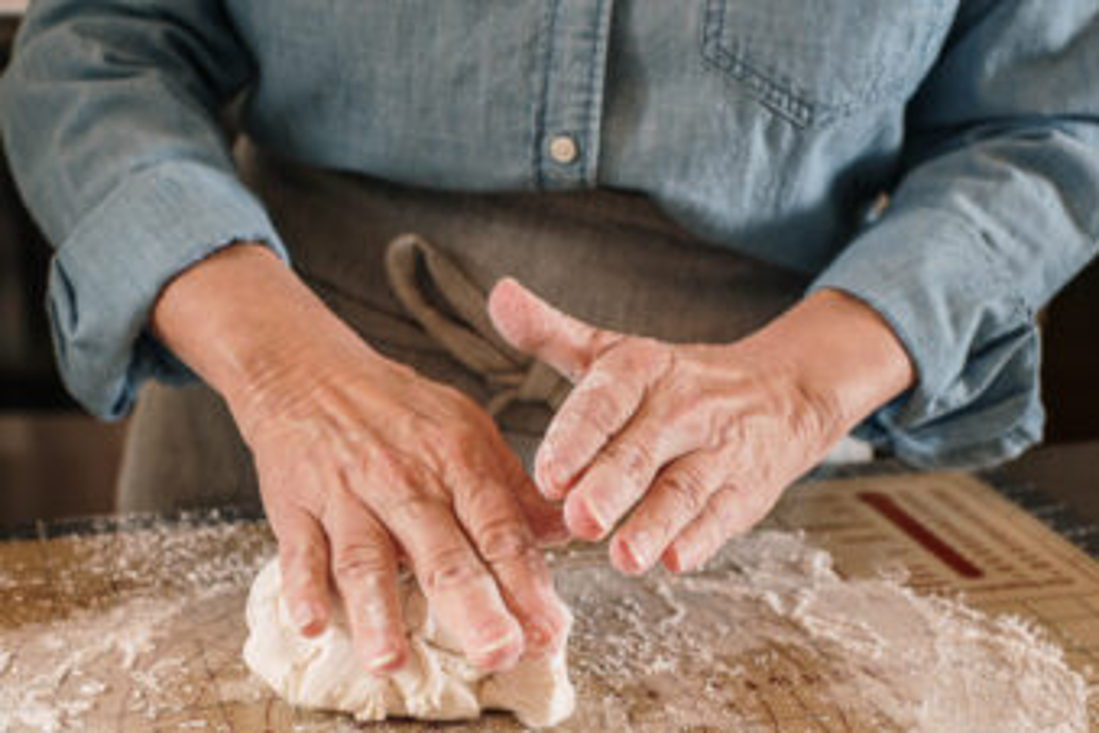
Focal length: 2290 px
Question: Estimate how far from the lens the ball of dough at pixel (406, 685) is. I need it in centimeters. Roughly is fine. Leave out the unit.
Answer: 77

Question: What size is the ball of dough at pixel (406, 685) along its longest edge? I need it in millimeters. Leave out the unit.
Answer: 113

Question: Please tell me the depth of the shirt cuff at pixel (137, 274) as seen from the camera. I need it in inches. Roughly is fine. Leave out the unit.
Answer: 33

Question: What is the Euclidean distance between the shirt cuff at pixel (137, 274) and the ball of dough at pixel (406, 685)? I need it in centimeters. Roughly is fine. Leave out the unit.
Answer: 19

